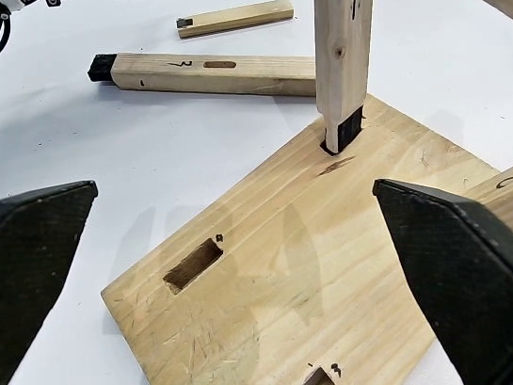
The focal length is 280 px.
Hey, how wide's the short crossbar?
2.8 cm
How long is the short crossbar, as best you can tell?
13.4 cm
